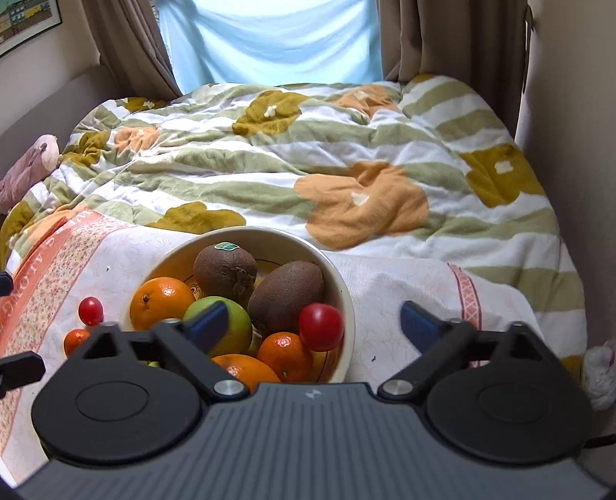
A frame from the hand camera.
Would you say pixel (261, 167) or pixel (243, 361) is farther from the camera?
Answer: pixel (261, 167)
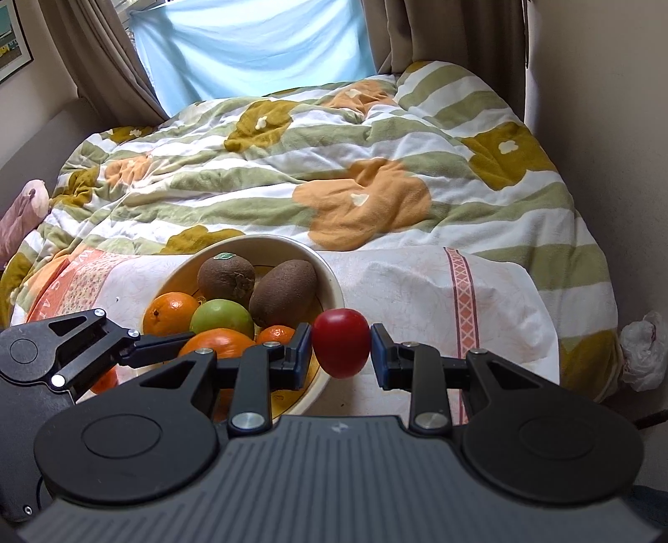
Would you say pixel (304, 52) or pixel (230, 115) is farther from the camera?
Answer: pixel (304, 52)
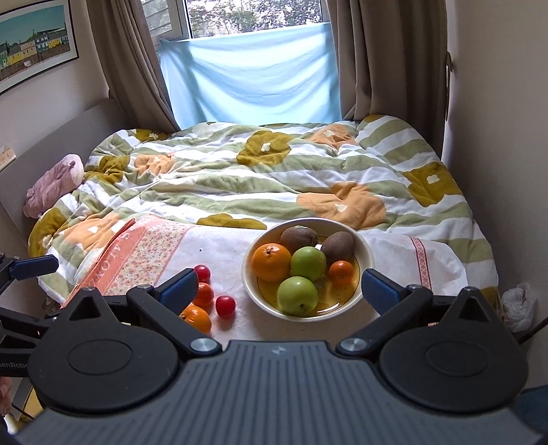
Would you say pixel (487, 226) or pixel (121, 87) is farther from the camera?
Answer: pixel (121, 87)
